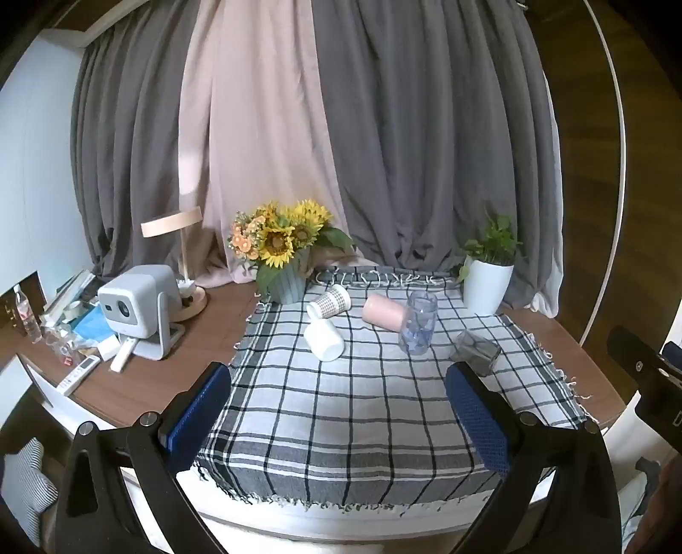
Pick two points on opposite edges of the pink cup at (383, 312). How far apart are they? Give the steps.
Actual span ≈ 6.9 cm
Edges: (378, 327), (389, 298)
Span in the image = √((389 − 378)² + (327 − 298)²) = 31 px
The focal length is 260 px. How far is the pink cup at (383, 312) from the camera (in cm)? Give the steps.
Depth = focal length × actual span ÷ span in the image = 260 × 6.9 ÷ 31 = 57.9 cm
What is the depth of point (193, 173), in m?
0.664
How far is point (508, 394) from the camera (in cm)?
39.0
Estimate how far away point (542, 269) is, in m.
0.599
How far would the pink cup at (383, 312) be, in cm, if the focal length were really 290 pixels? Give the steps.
Depth = focal length × actual span ÷ span in the image = 290 × 6.9 ÷ 31 = 64.5 cm
